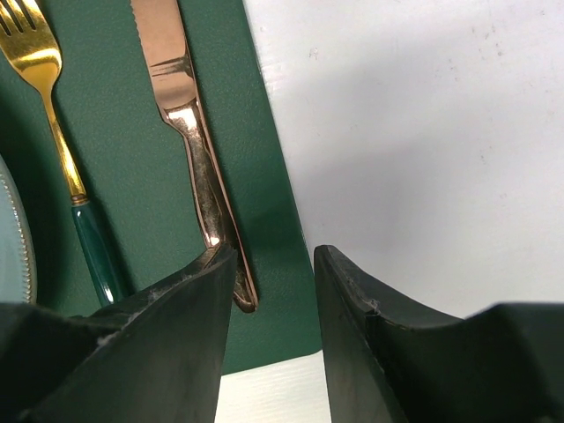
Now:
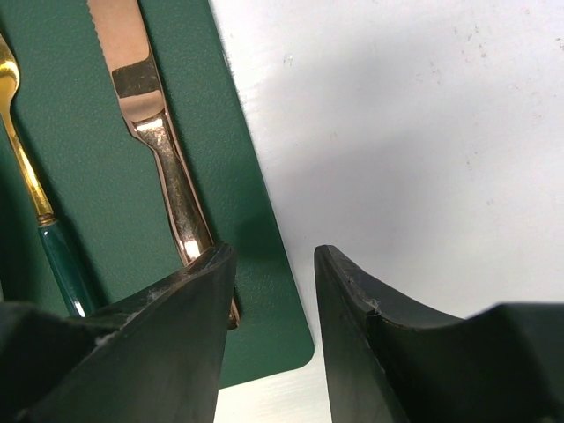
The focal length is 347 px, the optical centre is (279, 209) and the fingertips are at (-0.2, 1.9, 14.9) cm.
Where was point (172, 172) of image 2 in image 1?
[200, 157]
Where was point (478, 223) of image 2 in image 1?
[485, 219]
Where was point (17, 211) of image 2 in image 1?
[51, 191]
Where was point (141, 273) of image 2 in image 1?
[165, 255]
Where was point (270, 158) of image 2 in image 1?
[293, 146]
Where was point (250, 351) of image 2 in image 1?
[266, 335]
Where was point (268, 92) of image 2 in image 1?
[293, 84]
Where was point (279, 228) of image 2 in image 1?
[300, 216]
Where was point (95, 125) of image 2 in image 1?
[129, 111]
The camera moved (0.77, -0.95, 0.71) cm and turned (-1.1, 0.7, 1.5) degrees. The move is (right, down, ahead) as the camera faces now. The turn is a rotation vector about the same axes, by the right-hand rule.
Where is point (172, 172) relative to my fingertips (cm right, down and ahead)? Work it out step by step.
Match in image 1: (200, 157)
Lens distortion: small
Without the rotation = (200, 157) rotated by (1.1, -0.7, -1.5) degrees = (194, 152)
Disparity in x = 194 - 172 = 22 px
Pixels from centre = 194 - 279 = -85 px
Depth = (focal length × move right - pixels from centre × move ahead) / disparity = (347 × 0.77 - (-85) × 0.71) / 22 = (267.19 - (-60.35)) / 22 = 327.54 / 22 = 14.9 cm
Right of the camera = (x - centre x) × depth / focal length = (172 - 279) × 14.9 / 347 = -4.6 cm
Down from the camera = (y - centre y) × depth / focal length = (172 - 209) × 14.9 / 347 = -1.6 cm
Offset = (right, down, depth) - fingertips = (-4.6, -1.6, 14.9) - (-0.2, 1.9, 14.9) = (-4.4, -3.5, 0.0) cm
Would closing now pinch that exact spot? no
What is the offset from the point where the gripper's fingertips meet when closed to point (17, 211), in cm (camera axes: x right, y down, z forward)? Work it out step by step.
Match in image 1: (51, 191)
Lens distortion: small
Without the rotation = (51, 191) rotated by (1.1, -0.7, -1.5) degrees = (44, 190)
Disparity in x = 44 - 17 = 27 px
Pixels from centre = 44 - 279 = -235 px
Depth = (focal length × move right - pixels from centre × move ahead) / disparity = (347 × 0.77 - (-235) × 0.71) / 27 = (267.19 - (-166.85)) / 27 = 434.04 / 27 = 16.1 cm
Right of the camera ≈ -12.4 cm
Down from the camera ≈ 0.1 cm
Offset = (right, down, depth) - fingertips = (-12.4, 0.1, 16.1) - (-0.2, 1.9, 14.9) = (-12.2, -1.8, 1.2) cm
Would closing now pinch that exact spot? no
